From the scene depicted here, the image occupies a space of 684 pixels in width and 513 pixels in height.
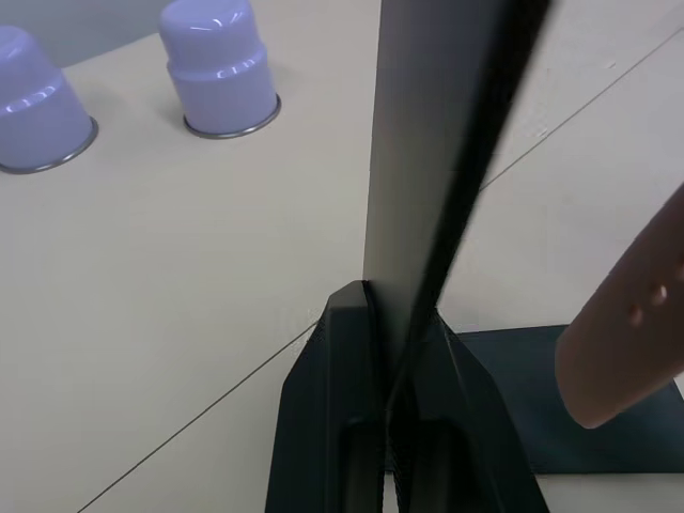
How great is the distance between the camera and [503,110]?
3.9 cm

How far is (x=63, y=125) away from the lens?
28.6cm

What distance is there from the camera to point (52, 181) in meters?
0.284

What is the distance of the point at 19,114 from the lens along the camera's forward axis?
271mm

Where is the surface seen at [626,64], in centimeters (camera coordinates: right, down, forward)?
(20.4, -13.8, 29.5)

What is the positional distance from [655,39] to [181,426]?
1.334 ft

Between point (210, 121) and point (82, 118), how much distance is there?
0.092m

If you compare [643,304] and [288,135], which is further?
[288,135]

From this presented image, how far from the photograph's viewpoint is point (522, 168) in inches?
9.40

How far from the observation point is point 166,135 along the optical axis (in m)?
0.304

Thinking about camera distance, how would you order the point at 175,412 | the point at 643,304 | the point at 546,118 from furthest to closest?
the point at 546,118, the point at 175,412, the point at 643,304

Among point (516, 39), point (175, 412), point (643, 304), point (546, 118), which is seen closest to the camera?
point (516, 39)

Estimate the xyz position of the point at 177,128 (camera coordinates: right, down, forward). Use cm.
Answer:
(-11.9, -9.5, 30.8)

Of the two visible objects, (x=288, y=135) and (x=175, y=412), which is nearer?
(x=175, y=412)

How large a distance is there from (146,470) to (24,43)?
260 mm

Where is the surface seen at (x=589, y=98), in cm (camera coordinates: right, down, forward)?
(16.4, -10.5, 27.4)

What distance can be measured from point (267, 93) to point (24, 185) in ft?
0.584

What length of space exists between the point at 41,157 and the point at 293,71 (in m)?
0.197

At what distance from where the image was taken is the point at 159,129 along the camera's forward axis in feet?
1.015

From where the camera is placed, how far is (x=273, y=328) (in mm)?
188

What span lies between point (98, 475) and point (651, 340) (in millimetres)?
181

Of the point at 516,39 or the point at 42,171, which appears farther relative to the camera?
the point at 42,171

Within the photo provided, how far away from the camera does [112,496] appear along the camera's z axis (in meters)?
0.150
